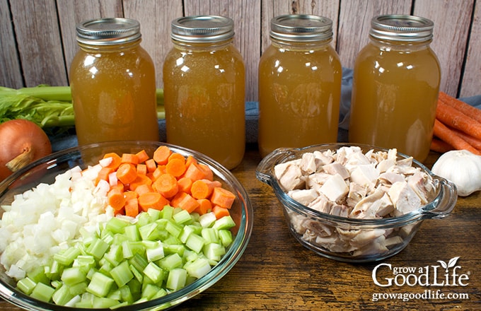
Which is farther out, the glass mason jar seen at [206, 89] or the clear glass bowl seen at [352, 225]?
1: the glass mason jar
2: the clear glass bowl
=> 1: the glass mason jar
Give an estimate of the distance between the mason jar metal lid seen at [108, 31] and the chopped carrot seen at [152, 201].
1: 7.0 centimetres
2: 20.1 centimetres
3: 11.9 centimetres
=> 2: 20.1 centimetres
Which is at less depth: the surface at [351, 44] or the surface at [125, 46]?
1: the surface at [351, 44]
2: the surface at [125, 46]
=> 2: the surface at [125, 46]
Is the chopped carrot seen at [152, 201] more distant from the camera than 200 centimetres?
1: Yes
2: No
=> 2: No
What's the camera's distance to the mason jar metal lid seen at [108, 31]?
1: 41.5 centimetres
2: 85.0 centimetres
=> 2: 85.0 centimetres
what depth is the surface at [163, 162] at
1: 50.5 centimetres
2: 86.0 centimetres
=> 2: 86.0 centimetres
